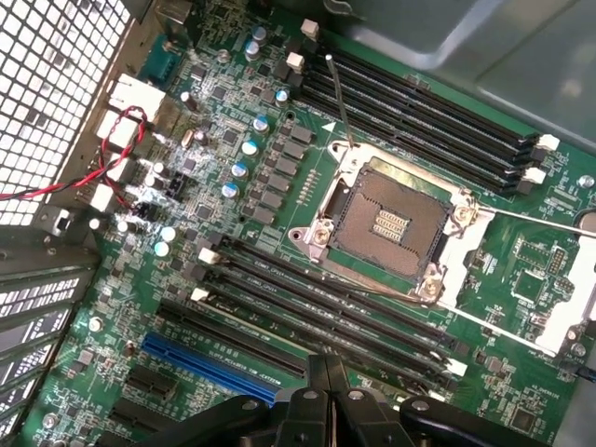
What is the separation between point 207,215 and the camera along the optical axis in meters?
0.212

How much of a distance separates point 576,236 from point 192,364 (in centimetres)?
23.9

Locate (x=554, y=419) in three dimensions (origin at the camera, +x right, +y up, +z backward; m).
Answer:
(0.153, -0.114, -0.216)

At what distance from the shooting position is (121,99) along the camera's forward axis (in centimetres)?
18.1

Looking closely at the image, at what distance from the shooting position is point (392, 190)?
21.5 centimetres

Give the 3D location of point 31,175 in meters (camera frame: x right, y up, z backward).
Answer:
(-0.115, 0.023, -0.157)

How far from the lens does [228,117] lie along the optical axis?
21.4 centimetres

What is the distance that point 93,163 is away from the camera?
0.632 feet

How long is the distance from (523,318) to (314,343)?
0.418 ft

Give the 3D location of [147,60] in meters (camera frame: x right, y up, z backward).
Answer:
(-0.082, 0.092, -0.199)

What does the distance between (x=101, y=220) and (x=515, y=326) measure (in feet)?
0.813

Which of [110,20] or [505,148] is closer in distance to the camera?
[110,20]

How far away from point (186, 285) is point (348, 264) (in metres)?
0.094

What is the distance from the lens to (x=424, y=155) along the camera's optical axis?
0.214m

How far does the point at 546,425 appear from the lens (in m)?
0.216

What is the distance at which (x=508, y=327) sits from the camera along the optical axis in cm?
21.7

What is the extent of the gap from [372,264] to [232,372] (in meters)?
0.101

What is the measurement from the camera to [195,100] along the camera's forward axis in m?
0.209

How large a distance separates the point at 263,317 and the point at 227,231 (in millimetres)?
53

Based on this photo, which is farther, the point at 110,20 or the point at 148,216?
the point at 148,216

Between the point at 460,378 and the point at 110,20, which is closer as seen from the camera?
the point at 110,20
